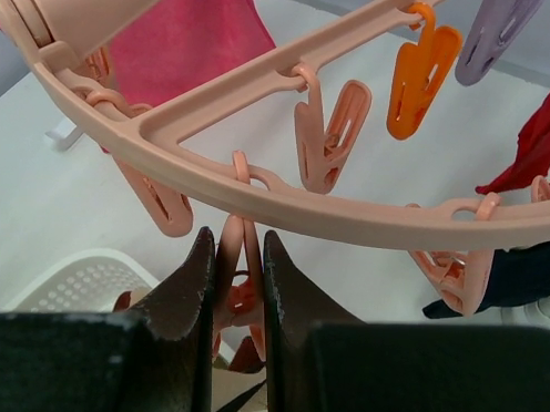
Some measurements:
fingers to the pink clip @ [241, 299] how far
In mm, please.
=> 24
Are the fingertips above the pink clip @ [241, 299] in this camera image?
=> yes
